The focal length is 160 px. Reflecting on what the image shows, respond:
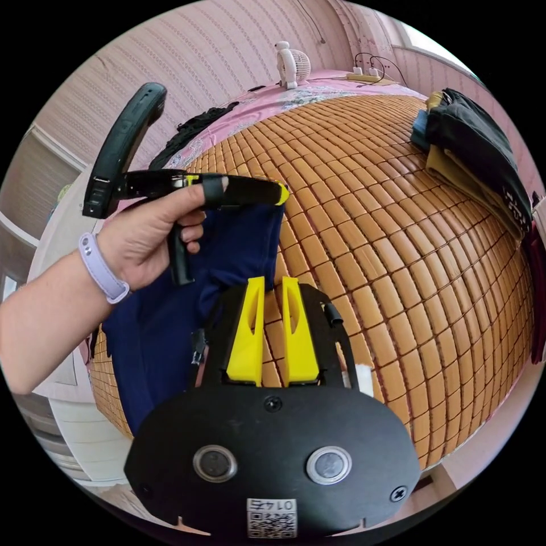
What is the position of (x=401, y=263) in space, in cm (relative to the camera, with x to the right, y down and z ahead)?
(13.9, -1.7, 14.0)

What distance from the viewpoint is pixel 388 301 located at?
136 mm

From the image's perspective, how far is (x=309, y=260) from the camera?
0.179 meters

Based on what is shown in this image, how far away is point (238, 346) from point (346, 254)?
0.149 metres

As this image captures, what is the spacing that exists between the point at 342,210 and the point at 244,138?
39.4 centimetres

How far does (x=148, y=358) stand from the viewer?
0.240 meters

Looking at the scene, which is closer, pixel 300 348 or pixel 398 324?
pixel 300 348

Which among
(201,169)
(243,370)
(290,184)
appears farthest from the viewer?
(201,169)

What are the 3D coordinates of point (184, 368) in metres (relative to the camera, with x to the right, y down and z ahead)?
(-0.138, 0.139, 0.201)

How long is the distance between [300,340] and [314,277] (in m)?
0.110

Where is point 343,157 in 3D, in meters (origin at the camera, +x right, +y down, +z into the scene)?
(0.119, -0.205, 0.208)

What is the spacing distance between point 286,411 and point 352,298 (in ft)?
0.444

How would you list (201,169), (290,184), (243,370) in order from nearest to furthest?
(243,370)
(290,184)
(201,169)

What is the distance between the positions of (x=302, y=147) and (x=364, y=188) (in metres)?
0.164

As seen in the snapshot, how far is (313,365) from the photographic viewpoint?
6.1 cm

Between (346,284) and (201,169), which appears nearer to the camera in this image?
(346,284)

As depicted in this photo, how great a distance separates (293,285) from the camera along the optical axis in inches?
4.18

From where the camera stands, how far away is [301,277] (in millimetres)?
177

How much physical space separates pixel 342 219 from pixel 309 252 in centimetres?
6.1

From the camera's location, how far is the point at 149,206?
10.2 centimetres

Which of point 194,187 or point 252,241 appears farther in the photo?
point 252,241

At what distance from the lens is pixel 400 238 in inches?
5.76

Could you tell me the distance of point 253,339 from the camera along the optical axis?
0.239 ft
